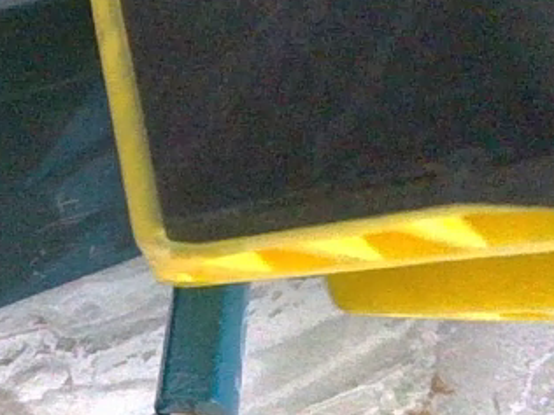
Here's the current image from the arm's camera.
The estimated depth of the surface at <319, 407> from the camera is 13.4cm.
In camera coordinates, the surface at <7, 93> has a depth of 8.2cm.
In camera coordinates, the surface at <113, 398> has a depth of 12.6cm.
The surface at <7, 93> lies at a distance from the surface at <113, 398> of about 6.7cm.
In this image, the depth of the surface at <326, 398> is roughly 13.5cm.
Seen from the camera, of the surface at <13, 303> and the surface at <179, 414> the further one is the surface at <13, 303>.
